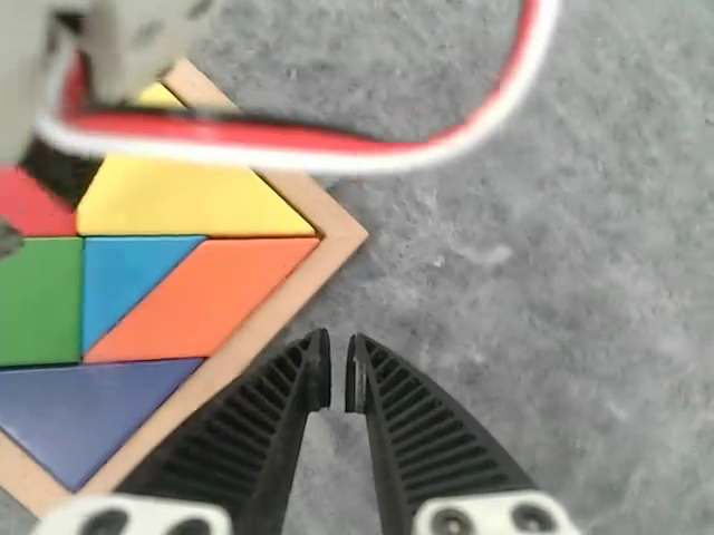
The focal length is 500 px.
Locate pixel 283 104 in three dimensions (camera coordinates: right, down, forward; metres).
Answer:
(-0.029, -0.057, 0.176)

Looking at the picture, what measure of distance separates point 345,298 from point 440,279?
34 millimetres

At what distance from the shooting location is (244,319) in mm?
152

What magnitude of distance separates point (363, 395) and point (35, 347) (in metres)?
0.094

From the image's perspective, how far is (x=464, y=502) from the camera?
76 millimetres

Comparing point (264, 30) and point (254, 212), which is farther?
point (264, 30)

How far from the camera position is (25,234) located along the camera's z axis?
14.3 centimetres

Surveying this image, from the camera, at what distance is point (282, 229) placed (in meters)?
0.159

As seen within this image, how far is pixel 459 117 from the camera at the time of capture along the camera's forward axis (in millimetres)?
190

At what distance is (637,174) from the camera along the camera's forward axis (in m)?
0.202

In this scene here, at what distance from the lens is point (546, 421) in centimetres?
17.7

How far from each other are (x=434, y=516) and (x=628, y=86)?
0.660 feet

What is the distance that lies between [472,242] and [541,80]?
75mm

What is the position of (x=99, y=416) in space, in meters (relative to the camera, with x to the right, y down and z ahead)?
(-0.074, 0.041, 0.139)

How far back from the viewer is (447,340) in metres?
0.174

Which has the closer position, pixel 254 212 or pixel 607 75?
pixel 254 212

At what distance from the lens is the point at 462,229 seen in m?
0.182

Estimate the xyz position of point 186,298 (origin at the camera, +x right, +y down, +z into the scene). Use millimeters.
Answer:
(-54, 9, 150)

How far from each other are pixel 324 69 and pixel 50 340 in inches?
4.87

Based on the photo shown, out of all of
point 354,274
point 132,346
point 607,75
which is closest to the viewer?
point 132,346

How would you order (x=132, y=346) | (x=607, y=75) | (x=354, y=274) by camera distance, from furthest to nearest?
(x=607, y=75)
(x=354, y=274)
(x=132, y=346)

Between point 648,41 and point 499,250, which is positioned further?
point 648,41

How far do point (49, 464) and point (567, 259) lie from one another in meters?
0.178
